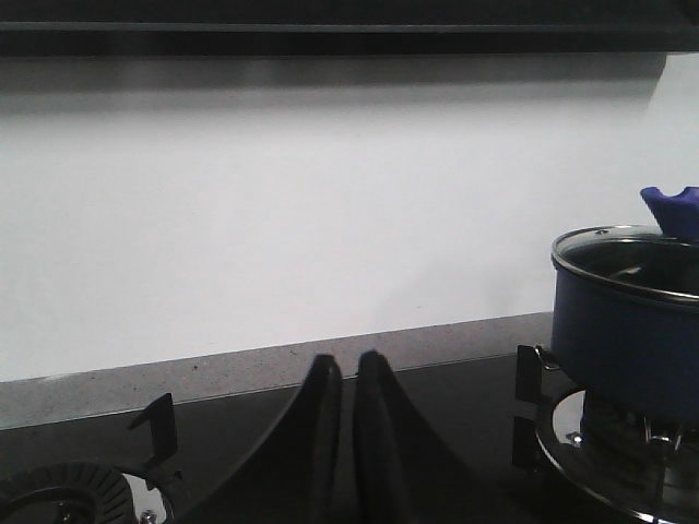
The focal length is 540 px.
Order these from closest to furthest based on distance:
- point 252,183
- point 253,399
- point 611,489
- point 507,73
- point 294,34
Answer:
point 611,489
point 294,34
point 253,399
point 252,183
point 507,73

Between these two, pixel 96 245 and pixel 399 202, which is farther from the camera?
pixel 399 202

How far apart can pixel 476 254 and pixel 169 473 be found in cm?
39.8

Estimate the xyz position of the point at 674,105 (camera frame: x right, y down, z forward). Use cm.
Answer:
(38.5, -16.0, 64.6)

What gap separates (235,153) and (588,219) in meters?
0.424

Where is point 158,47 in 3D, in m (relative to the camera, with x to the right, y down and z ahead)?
(-0.155, -0.156, 0.439)

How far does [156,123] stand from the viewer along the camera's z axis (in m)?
0.511

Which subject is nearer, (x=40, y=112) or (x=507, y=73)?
(x=40, y=112)

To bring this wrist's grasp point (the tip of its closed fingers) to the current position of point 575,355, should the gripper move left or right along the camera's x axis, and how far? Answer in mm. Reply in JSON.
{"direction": "right", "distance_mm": 158}

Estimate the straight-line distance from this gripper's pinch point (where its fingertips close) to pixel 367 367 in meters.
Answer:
0.014

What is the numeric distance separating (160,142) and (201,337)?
20.7 centimetres

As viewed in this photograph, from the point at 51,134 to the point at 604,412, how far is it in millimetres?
510

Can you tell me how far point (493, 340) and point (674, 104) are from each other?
1.170ft

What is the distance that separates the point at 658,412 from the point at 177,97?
1.514 ft

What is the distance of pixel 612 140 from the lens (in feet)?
2.091

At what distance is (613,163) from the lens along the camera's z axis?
2.117ft

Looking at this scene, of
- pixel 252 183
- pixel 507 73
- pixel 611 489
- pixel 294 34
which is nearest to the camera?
pixel 611 489

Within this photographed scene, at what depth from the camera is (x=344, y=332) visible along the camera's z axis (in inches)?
24.27

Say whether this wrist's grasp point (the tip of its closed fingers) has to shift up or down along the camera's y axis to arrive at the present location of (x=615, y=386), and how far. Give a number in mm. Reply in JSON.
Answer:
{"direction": "down", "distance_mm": 62}

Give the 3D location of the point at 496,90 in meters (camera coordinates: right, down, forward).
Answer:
(0.159, -0.164, 0.589)

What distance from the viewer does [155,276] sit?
0.547 meters

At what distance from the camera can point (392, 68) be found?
1.826 ft

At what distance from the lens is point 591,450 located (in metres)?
0.387

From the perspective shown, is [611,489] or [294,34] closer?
[611,489]

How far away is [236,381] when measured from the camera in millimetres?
526

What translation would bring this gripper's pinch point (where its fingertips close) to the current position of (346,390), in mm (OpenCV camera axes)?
(0, -4, -13)

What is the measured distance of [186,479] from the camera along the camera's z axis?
38.9cm
